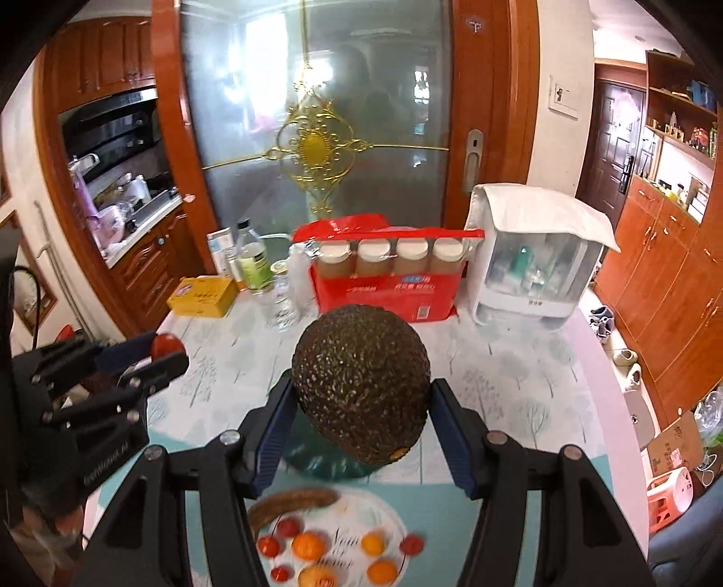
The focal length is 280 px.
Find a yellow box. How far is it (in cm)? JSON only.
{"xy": [209, 296], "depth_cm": 61.1}
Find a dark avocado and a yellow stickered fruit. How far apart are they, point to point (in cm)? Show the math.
Dark avocado: pixel (360, 363), depth: about 10.0 cm
Yellow stickered fruit: pixel (373, 542), depth: about 26.8 cm
Gap across the image: about 28.8 cm
Depth gap = 26.8 - 10.0 = 16.8 cm
Straight-line distance = sqrt(gap across the image^2 + depth gap^2) = sqrt(28.8^2 + 16.8^2) = 33.3 cm
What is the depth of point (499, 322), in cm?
56.4
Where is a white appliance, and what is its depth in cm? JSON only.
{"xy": [531, 267], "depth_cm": 46.3}
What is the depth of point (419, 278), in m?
0.484
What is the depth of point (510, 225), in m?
0.388
